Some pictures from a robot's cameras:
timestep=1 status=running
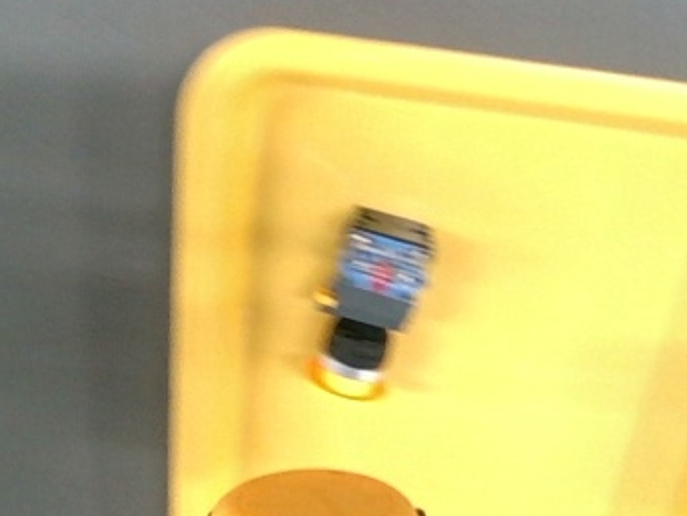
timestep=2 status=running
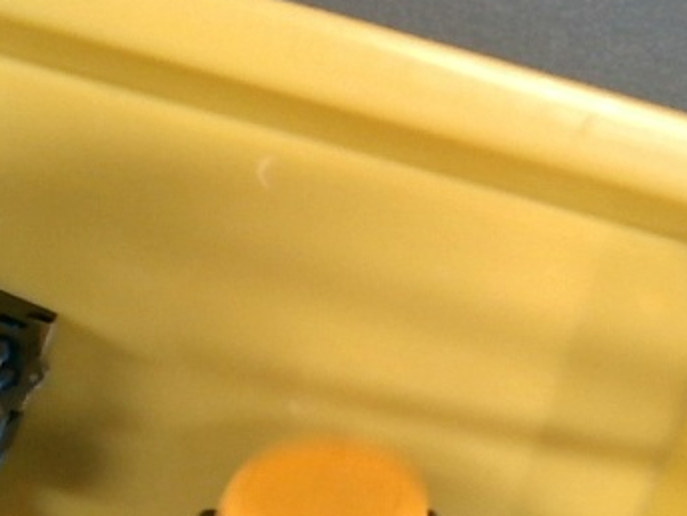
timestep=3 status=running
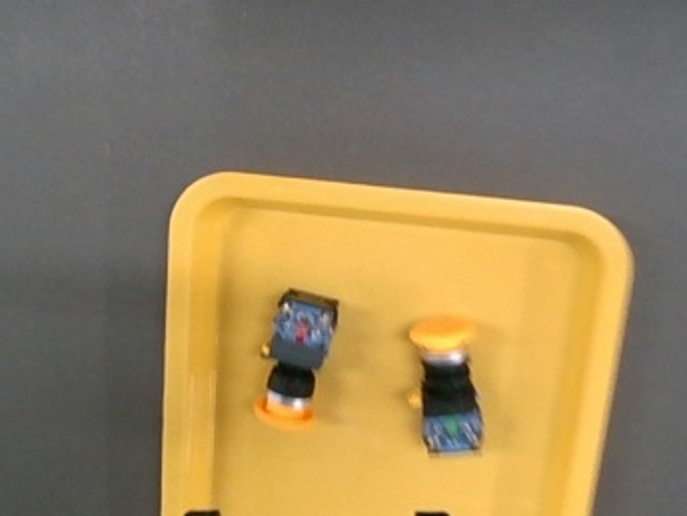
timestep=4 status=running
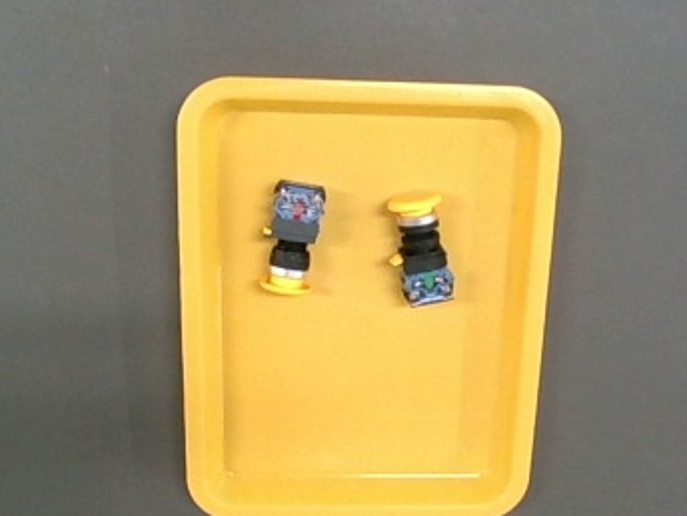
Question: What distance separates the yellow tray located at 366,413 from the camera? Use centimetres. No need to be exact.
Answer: 61

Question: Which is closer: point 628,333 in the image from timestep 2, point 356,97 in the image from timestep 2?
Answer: point 356,97 in the image from timestep 2

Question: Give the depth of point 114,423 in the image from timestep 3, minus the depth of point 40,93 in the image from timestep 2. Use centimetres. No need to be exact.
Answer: 36

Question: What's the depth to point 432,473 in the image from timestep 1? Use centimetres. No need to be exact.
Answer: 37

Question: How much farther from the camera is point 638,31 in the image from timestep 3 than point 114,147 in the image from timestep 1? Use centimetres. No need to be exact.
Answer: 11

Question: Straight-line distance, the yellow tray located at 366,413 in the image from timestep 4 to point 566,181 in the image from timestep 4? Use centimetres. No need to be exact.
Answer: 23

